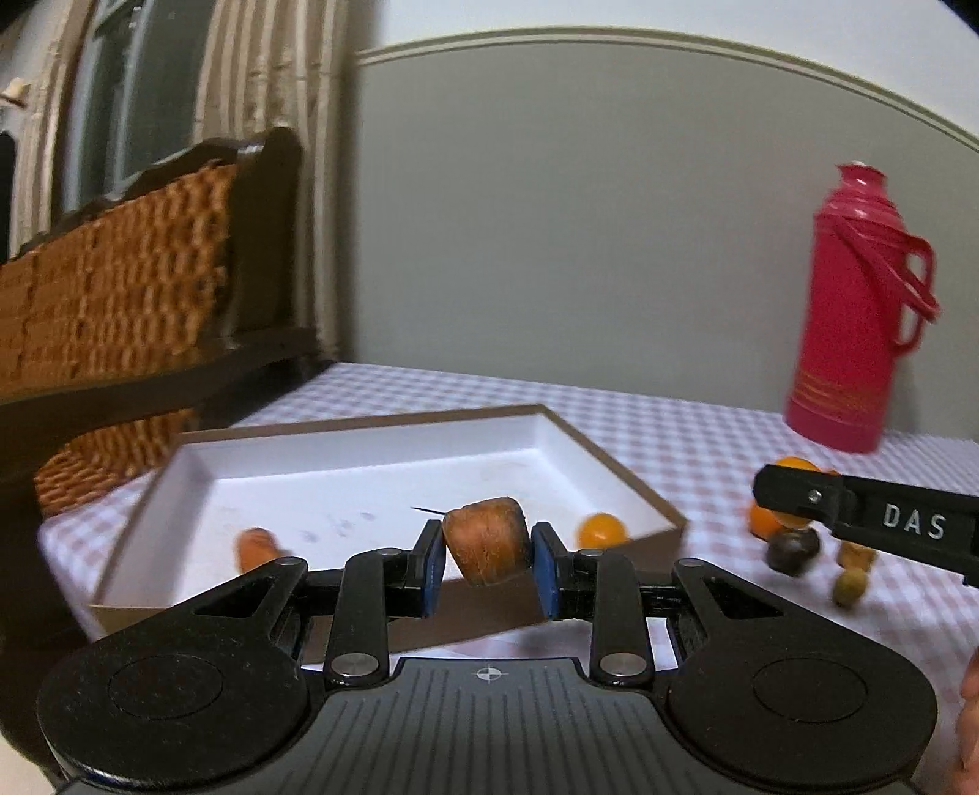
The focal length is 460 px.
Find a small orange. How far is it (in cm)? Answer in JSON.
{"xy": [599, 531], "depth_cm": 26.7}
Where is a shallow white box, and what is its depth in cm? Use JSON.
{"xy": [338, 490], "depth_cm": 34.6}
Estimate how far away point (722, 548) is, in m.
0.291
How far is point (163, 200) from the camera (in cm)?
57.6
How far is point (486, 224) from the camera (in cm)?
63.7
